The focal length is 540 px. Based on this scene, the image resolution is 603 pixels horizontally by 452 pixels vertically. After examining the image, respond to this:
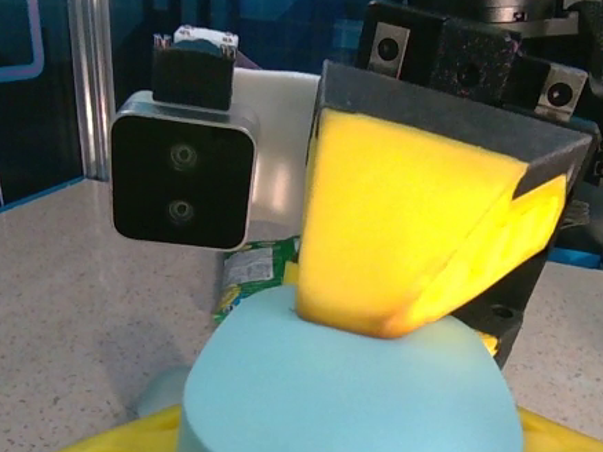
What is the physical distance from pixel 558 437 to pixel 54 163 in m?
0.81

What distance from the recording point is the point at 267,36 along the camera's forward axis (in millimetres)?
710

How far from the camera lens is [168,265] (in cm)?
55.0

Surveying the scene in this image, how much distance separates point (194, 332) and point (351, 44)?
422 millimetres

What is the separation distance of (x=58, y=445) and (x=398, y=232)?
0.32 metres

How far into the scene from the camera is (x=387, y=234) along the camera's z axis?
78 mm

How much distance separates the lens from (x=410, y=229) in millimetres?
78

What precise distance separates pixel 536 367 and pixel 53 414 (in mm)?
355

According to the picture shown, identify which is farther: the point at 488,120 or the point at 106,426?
the point at 106,426

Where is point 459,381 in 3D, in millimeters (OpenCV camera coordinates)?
(19, 19, 63)

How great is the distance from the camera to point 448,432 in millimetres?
54

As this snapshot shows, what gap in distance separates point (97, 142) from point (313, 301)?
31.98 inches

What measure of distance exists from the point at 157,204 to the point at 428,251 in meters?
0.11

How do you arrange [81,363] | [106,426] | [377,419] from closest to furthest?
[377,419] → [106,426] → [81,363]

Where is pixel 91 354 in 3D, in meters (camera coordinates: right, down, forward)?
(-0.156, 0.096, 0.407)

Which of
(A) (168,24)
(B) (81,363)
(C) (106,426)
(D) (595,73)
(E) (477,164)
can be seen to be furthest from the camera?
(A) (168,24)

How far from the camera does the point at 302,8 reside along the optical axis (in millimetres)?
683

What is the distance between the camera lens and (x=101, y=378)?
1.260 ft

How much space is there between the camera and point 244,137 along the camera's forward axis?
0.504 feet

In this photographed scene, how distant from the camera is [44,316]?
0.45m

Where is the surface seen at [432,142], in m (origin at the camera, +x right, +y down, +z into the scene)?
(0.021, -0.013, 0.083)

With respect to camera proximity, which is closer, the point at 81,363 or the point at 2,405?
the point at 2,405

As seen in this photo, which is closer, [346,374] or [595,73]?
[346,374]
